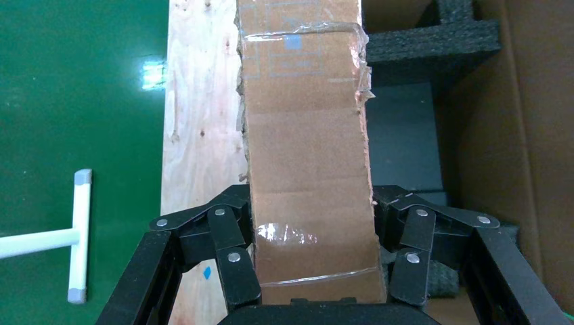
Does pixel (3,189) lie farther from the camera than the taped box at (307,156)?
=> yes
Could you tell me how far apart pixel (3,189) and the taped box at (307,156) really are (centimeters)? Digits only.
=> 139.2
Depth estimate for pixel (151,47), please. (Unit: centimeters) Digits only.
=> 96.0
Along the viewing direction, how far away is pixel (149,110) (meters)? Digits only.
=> 0.960
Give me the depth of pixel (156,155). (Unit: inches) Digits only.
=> 37.6
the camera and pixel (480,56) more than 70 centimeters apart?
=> no
